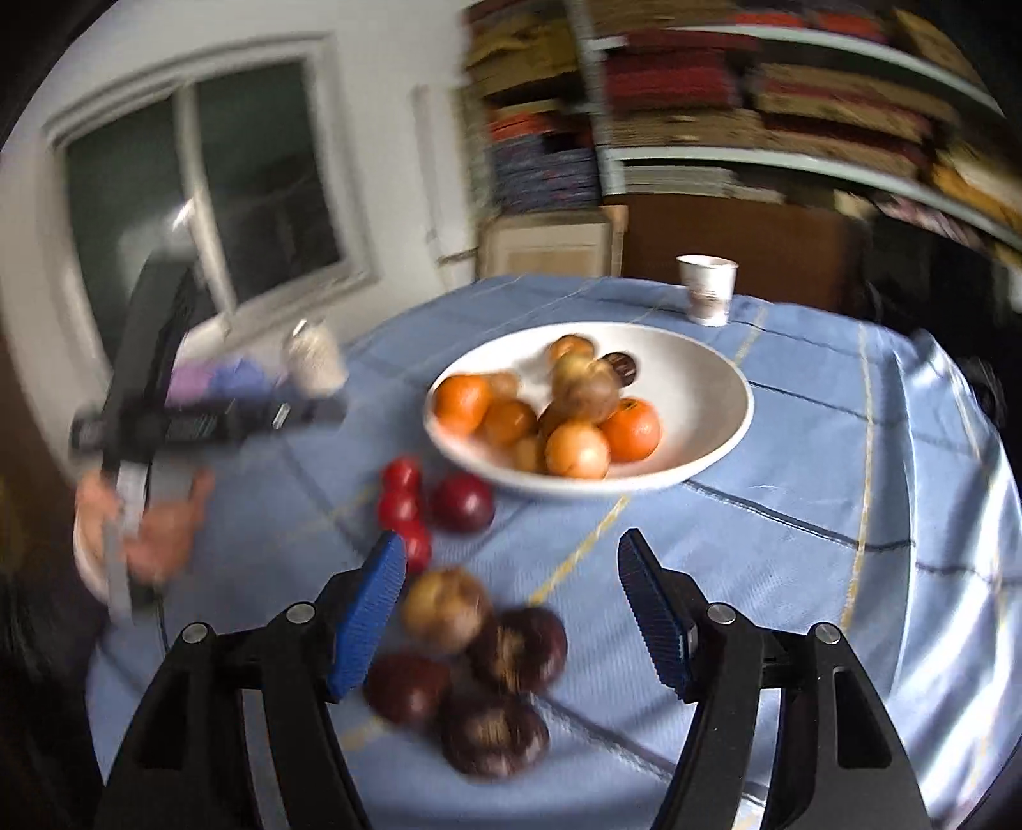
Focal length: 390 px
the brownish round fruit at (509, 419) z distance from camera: 26.9 cm
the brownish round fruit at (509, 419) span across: 3.8 cm
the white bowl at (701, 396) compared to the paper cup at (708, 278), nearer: the white bowl
